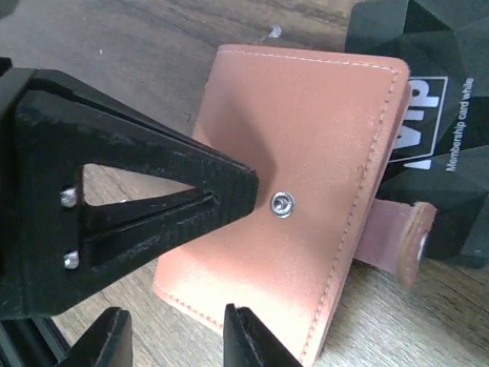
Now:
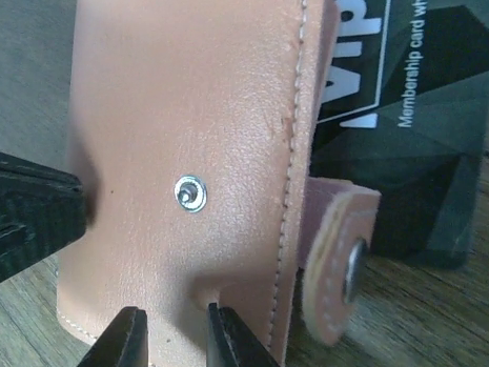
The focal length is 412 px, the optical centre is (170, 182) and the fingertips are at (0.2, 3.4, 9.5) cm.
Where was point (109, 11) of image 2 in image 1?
[239, 72]
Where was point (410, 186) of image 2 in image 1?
[451, 211]
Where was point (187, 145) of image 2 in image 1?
[286, 172]
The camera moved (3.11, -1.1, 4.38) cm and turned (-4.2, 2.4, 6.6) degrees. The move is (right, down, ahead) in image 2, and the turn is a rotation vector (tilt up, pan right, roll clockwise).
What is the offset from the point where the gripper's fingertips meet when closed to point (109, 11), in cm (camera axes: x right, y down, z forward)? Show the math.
Same point in image 1: (239, 72)
Lens distortion: small
With the camera's turn undone = (239, 72) rotated by (4.2, -2.4, -6.6) degrees = (208, 33)
Shift in x = 208 - 109 = 99 px
Pixels from centre = 208 - 170 = 38 px
Depth = (focal length * move right - pixels from centre * move ahead) / shift = (412 * 3.11 - 38 * 4.38) / 99 = (1281.32 - 166.44) / 99 = 1114.88 / 99 = 11.3 cm
Right of the camera = (x - centre x) * depth / focal length = (109 - 170) * 11.3 / 412 = -1.7 cm
Down from the camera = (y - centre y) * depth / focal length = (11 - 182) * 11.3 / 412 = -4.7 cm
Offset = (right, down, depth) - fingertips = (-1.7, -4.7, 11.3) - (0.2, 3.4, 9.5) = (-1.9, -8.1, 1.8) cm
Would the fingertips close on that exact spot? no
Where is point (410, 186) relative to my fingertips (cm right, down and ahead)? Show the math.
Same point in image 1: (451, 211)
Lens distortion: small
With the camera's turn undone = (451, 211) rotated by (4.2, -2.4, -6.6) degrees = (426, 150)
Shift in y = 150 - 186 = -36 px
Pixels from centre = 150 - 182 = -32 px
Depth = (focal length * move down - pixels from centre * move ahead) / shift = (412 * (-1.1) - (-32) * 4.38) / (-36) = (-453.2 - (-140.16)) / (-36) = -313.04 / (-36) = 8.7 cm
Right of the camera = (x - centre x) * depth / focal length = (410 - 170) * 8.7 / 412 = 5.1 cm
Down from the camera = (y - centre y) * depth / focal length = (186 - 182) * 8.7 / 412 = 0.1 cm
Offset = (right, down, depth) - fingertips = (5.1, 0.1, 8.7) - (0.2, 3.4, 9.5) = (4.9, -3.3, -0.8) cm
Would the fingertips close on that exact spot? no
